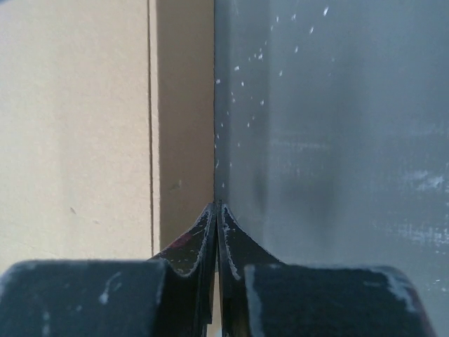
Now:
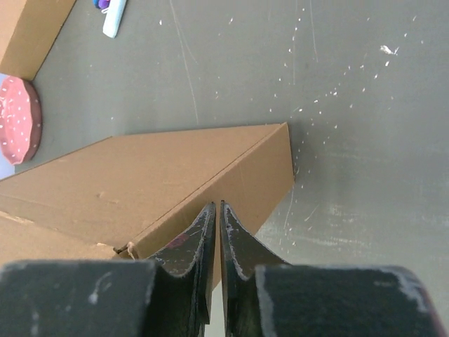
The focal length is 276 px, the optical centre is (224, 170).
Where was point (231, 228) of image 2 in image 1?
on the gripper
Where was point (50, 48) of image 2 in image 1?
out of view
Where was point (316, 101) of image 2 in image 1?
[236, 68]
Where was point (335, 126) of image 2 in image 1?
[262, 102]
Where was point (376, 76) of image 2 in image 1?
[311, 29]
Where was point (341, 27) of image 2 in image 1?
out of view
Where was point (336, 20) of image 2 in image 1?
out of view
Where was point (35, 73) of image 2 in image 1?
out of view
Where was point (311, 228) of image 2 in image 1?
hidden
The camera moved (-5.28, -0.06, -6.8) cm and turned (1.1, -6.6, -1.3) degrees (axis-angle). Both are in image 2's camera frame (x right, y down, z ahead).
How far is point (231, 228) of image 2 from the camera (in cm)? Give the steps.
Match in image 1: it moves with the camera, so can't triangulate
Depth by eye ≈ 10.6 cm
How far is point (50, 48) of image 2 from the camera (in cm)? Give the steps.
Match in image 1: out of view, so can't triangulate
Depth by eye ≈ 52.4 cm
